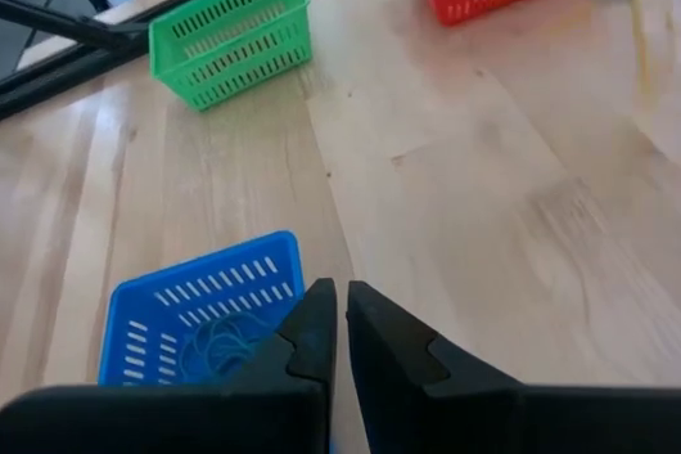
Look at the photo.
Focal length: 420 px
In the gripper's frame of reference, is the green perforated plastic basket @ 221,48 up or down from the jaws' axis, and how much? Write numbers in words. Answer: Seven centimetres up
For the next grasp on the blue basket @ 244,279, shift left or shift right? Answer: Left
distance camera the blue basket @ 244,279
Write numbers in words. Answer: Twenty-four centimetres
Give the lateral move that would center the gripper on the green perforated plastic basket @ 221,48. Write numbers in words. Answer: Eight centimetres to the left
